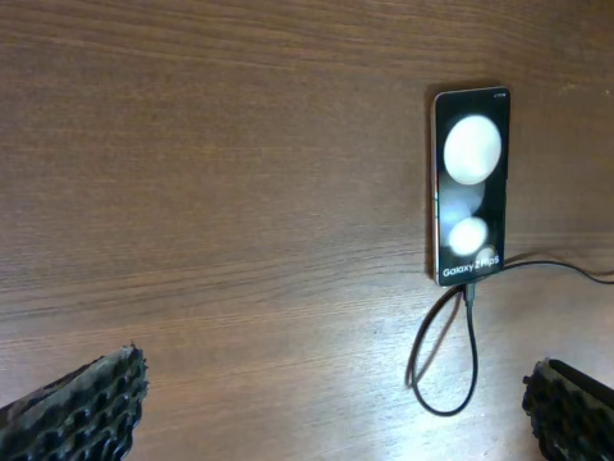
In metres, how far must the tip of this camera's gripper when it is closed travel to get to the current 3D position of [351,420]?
0.32

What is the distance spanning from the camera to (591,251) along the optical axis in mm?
411

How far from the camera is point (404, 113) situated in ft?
1.02

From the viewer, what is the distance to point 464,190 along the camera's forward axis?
33.4cm

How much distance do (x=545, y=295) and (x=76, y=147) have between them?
1.410 feet

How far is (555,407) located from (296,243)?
0.797 feet

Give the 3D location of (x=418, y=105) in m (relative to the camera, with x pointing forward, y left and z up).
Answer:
(0.311, -0.086, 0.095)

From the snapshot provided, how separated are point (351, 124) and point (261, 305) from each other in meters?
0.15

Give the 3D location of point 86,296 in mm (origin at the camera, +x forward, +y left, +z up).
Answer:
(287, 145, -44)

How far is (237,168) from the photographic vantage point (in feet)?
0.95

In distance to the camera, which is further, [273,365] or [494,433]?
[494,433]

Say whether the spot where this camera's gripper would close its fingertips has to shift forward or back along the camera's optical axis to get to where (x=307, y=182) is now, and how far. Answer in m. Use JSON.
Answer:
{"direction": "forward", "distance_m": 0.211}

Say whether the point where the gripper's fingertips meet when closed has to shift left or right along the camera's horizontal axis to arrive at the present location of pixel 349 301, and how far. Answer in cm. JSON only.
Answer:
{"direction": "right", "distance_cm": 2.9}

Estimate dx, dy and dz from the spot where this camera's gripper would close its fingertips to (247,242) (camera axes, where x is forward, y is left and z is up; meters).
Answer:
(0.212, 0.050, 0.025)

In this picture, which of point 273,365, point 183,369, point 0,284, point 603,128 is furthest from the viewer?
point 603,128

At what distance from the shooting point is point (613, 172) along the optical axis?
387 mm

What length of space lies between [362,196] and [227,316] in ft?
0.45

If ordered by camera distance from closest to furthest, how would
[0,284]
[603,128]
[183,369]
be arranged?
[0,284], [183,369], [603,128]

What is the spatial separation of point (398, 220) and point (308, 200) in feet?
0.26

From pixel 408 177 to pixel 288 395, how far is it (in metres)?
0.21

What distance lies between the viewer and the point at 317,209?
0.31 metres

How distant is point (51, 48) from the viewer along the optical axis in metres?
0.24

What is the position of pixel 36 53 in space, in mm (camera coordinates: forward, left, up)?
(242, 149, 98)

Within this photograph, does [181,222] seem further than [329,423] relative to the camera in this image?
No

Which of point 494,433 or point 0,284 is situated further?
point 494,433

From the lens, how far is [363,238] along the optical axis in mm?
332

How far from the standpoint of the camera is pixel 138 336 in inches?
12.02
